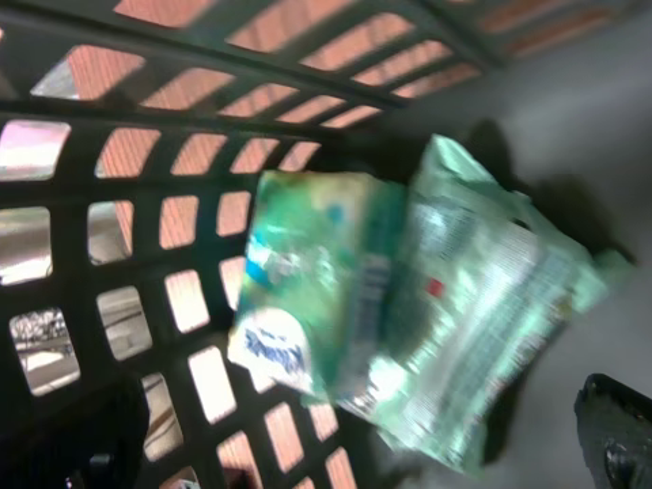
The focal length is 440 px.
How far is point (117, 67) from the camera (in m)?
0.087
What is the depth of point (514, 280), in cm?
14.0
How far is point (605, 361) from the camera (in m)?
0.153
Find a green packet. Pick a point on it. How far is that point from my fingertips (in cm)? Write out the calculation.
Where the fingertips would meet: at (354, 401), depth ~ 9.5 cm
Green packet: at (329, 215), depth ~ 14.2 cm
Ahead = object depth - fingertip depth = 14.2 - 9.5 = 4.7 cm
Right of the fingertips ~ -0.8 cm
Down from the fingertips ~ -4.3 cm
Straight-line distance = sqrt(ahead**2 + right**2 + down**2) = sqrt(4.7**2 + (-0.8)**2 + (-4.3)**2) = 6.4 cm
